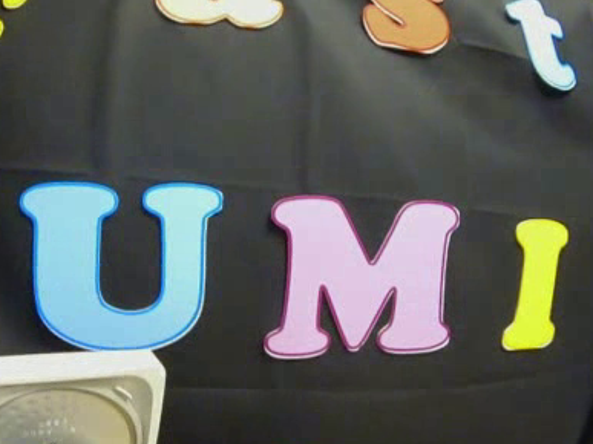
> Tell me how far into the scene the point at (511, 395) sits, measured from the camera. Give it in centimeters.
About 95.5 centimeters.
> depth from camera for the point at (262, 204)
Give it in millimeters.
About 823 millimeters.
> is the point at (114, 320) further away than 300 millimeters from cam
Yes.
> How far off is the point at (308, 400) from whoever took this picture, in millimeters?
About 824 millimeters.
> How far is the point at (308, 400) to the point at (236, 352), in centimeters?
About 17.0 centimeters.
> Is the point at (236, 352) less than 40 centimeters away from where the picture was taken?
No.
